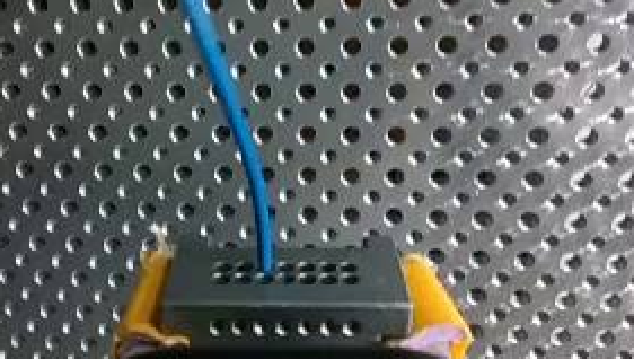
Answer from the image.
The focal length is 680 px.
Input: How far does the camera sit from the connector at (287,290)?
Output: It's about 11.3 cm away.
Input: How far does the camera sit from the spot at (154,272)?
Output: It's about 12.5 cm away.
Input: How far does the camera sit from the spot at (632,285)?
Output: It's about 32.3 cm away.
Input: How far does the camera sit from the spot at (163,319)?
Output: It's about 11.1 cm away.
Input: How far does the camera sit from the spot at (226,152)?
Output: It's about 31.6 cm away.
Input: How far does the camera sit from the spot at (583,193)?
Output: It's about 30.9 cm away.
